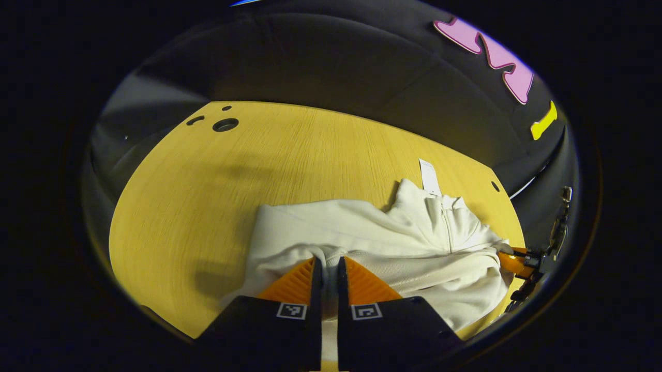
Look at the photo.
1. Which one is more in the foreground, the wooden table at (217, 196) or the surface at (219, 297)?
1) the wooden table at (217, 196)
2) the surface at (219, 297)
2) the surface at (219, 297)
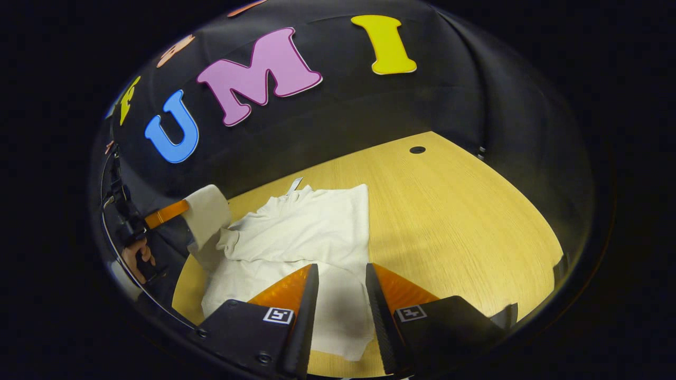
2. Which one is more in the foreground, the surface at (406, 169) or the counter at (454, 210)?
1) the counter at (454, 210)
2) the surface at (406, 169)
1) the counter at (454, 210)
